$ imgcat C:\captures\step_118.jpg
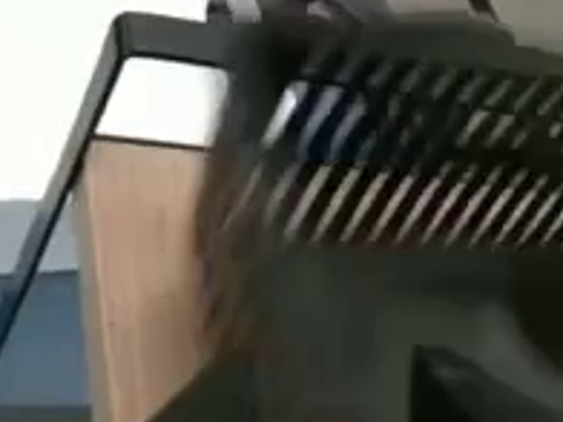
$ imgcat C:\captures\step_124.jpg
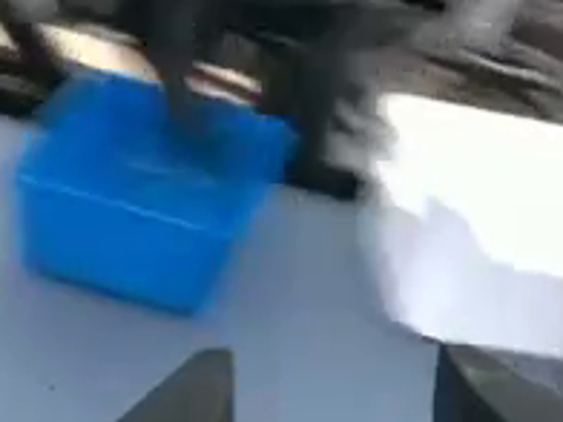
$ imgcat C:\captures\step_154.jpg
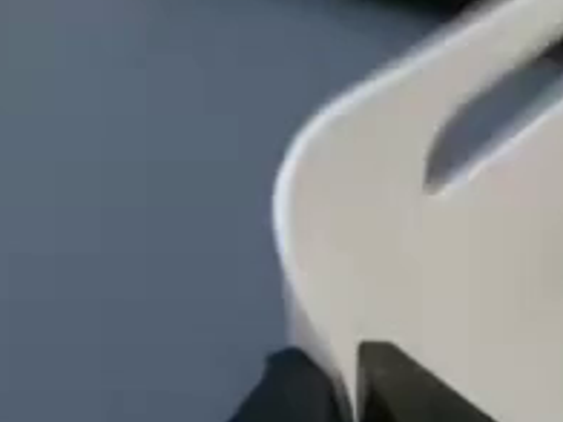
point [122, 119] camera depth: 0.23 m
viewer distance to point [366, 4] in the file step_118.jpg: 0.49 m
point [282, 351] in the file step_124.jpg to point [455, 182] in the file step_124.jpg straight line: 0.15 m
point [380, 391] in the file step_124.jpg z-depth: 0.45 m
